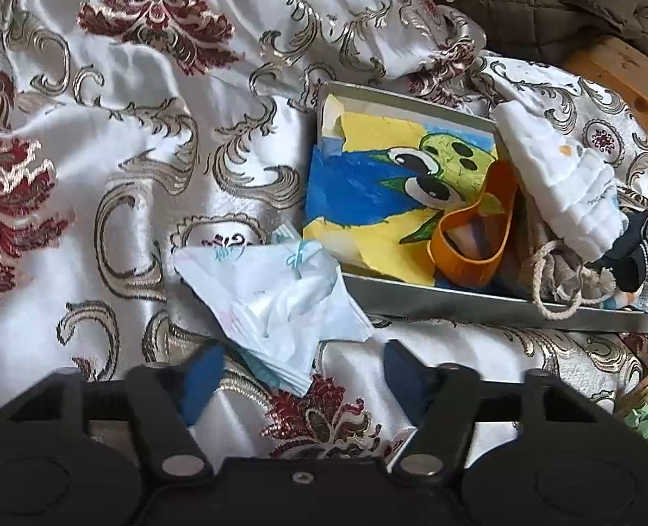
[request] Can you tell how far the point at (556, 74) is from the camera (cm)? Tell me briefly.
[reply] 54.9 centimeters from the camera.
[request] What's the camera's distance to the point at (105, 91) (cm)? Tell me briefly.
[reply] Depth: 27.5 centimeters.
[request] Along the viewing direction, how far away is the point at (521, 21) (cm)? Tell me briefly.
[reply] Looks like 58.4 centimeters.
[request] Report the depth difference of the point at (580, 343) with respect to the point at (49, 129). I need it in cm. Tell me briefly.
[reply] Estimated 5.4 centimeters.
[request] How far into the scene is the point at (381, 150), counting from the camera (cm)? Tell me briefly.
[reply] Looks like 38.2 centimeters.
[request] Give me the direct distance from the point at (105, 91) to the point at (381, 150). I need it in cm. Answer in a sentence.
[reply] I get 26.1 centimeters.
